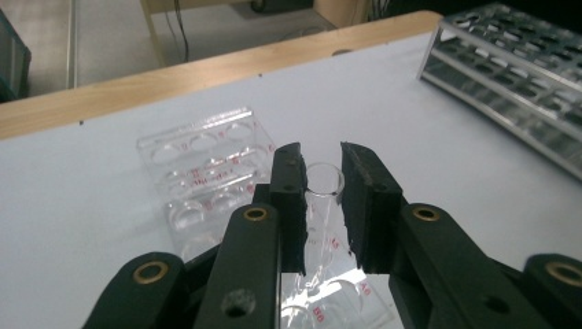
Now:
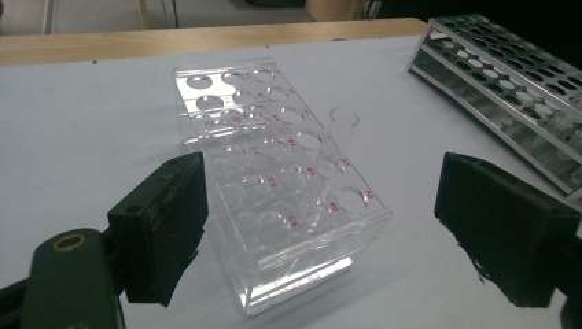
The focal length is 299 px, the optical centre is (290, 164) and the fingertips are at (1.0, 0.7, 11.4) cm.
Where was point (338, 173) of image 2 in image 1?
[326, 258]
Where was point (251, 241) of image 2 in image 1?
out of view
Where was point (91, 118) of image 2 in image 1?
[74, 190]
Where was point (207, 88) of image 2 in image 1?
[175, 158]
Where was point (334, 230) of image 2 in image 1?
out of view
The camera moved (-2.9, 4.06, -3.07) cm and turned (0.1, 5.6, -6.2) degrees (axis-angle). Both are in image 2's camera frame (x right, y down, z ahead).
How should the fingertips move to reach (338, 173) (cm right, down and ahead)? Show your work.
Same point in image 1: (326, 258)
Lens distortion: small
Without the rotation = (326, 258) rotated by (-0.1, -5.6, 6.2) degrees = (286, 260)
Shift in y = 260 - 173 = 87 px
Pixels from centre = 260 - 164 = 96 px
Depth = (focal length × move down - pixels from centre × move ahead) / shift = (299 × 4.06 - 96 × (-3.07)) / 87 = (1213.94 - (-294.72)) / 87 = 1508.66 / 87 = 17.3 cm
Right of the camera = (x - centre x) × depth / focal length = (338 - 290) × 17.3 / 299 = 2.8 cm
Down from the camera = (y - centre y) × depth / focal length = (173 - 164) × 17.3 / 299 = 0.5 cm
From the fingertips = (right, down, depth) - fingertips = (2.8, 0.5, 17.3) - (1.0, 0.7, 11.4) = (1.8, -0.2, 5.9) cm
Would the fingertips close on that exact spot? no
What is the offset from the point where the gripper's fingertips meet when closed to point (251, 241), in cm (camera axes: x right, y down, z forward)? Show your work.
Same point in image 1: out of view, so can't triangulate
Depth ≈ 13.4 cm
Right of the camera = (x - centre x) × depth / focal length = (251 - 290) × 13.4 / 299 = -1.7 cm
Down from the camera = (y - centre y) × depth / focal length = (241 - 164) × 13.4 / 299 = 3.5 cm
From the fingertips = (right, down, depth) - fingertips = (-1.7, 3.5, 13.4) - (1.0, 0.7, 11.4) = (-2.7, 2.8, 2.0) cm
Would the fingertips close on that exact spot? no
